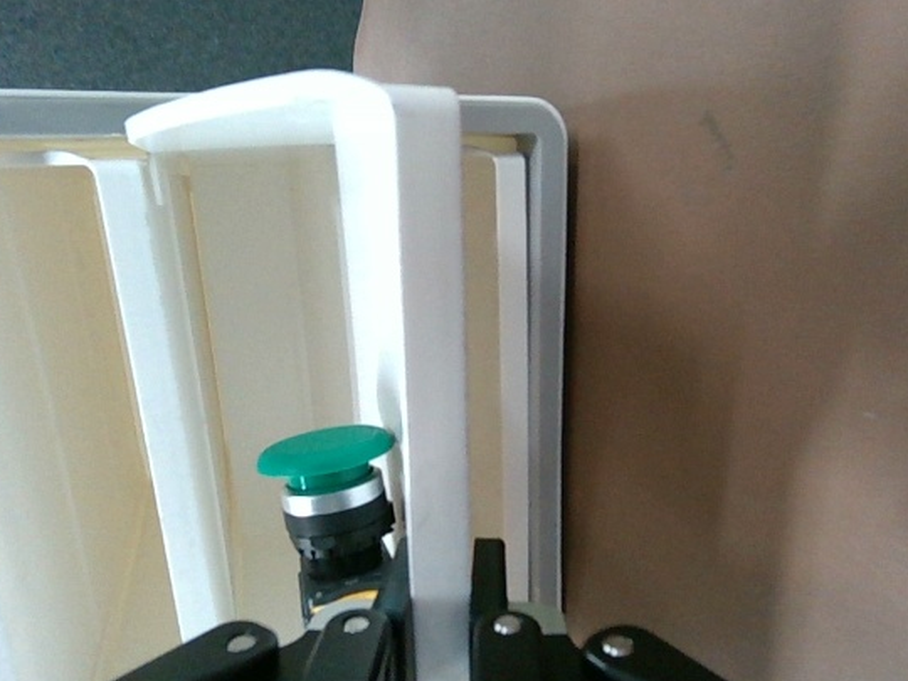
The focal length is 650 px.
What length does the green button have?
~1.2 in
